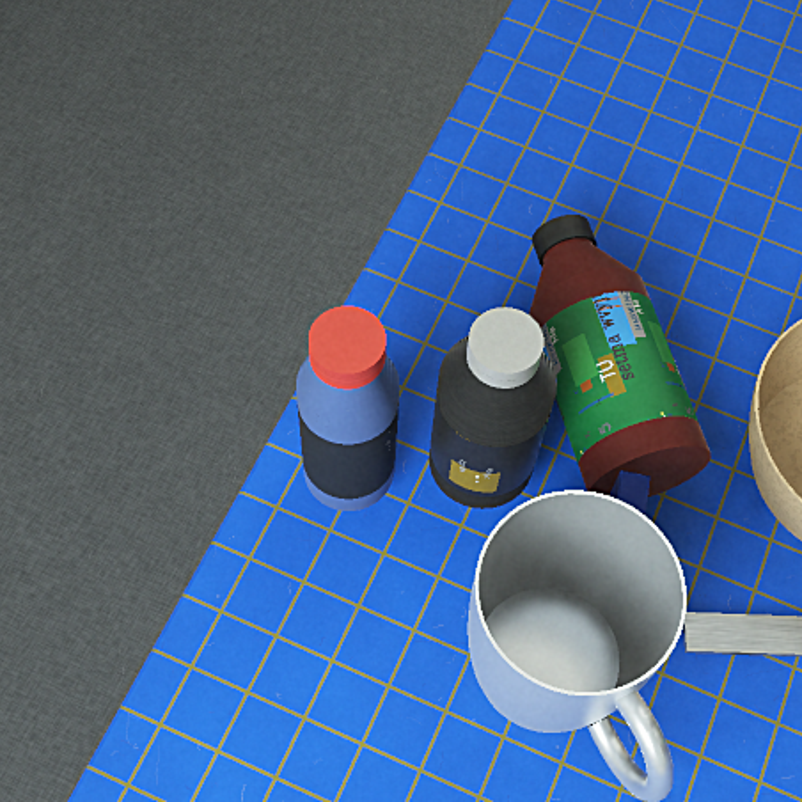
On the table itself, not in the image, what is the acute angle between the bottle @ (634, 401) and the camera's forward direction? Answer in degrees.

18

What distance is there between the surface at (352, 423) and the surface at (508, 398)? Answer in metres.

0.064

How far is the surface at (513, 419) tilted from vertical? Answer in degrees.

28

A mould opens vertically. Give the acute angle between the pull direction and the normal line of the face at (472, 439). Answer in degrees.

89

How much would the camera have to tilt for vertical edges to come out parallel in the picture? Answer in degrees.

63

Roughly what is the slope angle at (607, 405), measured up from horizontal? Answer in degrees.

32

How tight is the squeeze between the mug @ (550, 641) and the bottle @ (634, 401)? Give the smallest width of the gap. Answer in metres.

0.034

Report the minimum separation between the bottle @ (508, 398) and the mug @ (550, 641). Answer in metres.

0.035

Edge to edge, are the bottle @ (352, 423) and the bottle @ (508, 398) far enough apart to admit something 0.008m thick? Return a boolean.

true

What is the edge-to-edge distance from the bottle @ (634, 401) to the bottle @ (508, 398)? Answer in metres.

0.012

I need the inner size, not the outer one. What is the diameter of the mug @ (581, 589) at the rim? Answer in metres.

0.078

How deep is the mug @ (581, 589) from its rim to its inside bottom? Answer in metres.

0.095

